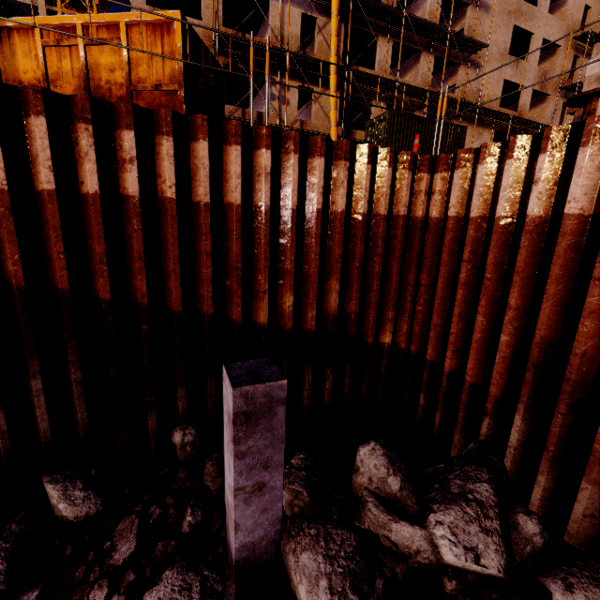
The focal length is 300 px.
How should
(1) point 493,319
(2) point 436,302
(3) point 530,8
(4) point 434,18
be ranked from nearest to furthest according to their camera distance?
(1) point 493,319, (2) point 436,302, (4) point 434,18, (3) point 530,8

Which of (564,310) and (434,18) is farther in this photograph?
(434,18)

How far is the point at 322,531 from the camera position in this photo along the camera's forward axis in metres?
3.62

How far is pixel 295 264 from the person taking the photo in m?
5.68

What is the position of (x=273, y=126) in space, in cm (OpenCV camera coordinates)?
(-162, -1052, 1816)

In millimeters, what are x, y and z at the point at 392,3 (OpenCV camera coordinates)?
(6353, -20415, 20641)

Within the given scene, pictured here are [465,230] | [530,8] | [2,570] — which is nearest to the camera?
[2,570]

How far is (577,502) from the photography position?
14.0 ft

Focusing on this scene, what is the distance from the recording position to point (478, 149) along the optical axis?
217 inches

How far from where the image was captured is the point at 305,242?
5.74 metres

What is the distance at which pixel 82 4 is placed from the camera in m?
23.9

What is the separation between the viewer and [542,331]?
15.0ft

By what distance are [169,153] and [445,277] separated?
5.54 meters

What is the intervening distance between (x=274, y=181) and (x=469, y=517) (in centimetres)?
556

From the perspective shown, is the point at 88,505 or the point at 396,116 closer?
the point at 88,505

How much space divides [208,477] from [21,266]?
4.17 meters

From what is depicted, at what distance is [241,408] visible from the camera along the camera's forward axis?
10.3ft

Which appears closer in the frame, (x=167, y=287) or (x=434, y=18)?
(x=167, y=287)

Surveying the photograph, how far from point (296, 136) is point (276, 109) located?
17.5 meters

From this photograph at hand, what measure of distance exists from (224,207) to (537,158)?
4.92 m

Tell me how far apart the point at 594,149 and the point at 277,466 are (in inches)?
226

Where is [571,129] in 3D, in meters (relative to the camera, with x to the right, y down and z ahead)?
(3.84, -2.41, 4.24)

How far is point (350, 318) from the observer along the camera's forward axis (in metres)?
6.45
